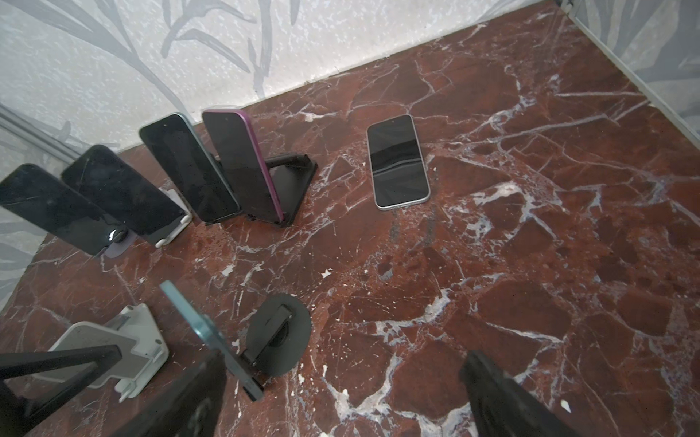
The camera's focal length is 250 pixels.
**Question:** Is the breadth of the dark phone located at (100, 176) smaller than 6 in? (Y/N)
**Answer:** Y

**Question:** what is distance of the dark phone located at (100, 176) to the camera
Use inches. Leave out the unit.
**Answer:** 14.2

